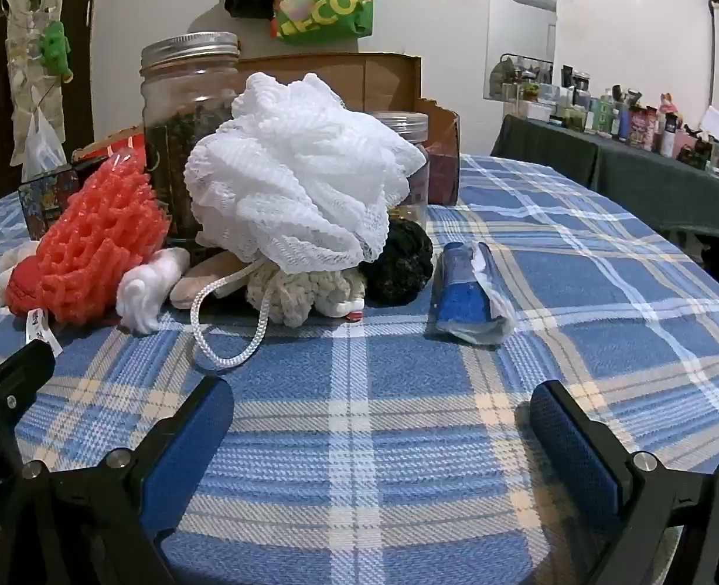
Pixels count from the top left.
Measured from the camera, the closer of the cream knitted ball at pixel 304,290 and the black ball at pixel 398,263 is the cream knitted ball.
Looking at the pouf at pixel 295,175 and the blue pack at pixel 468,296, the camera sits closer to the pouf.
Point 331,43 appears at a camera distance of 1115mm.
Measured from the camera, point 420,104 is 397mm away.
From the viewpoint of this photo, point 71,354 is 123mm away.
Along the camera's viewing axis, point 403,403 is 112mm out.
Between point 91,435 and point 128,54, the more distant from the lens is point 128,54.
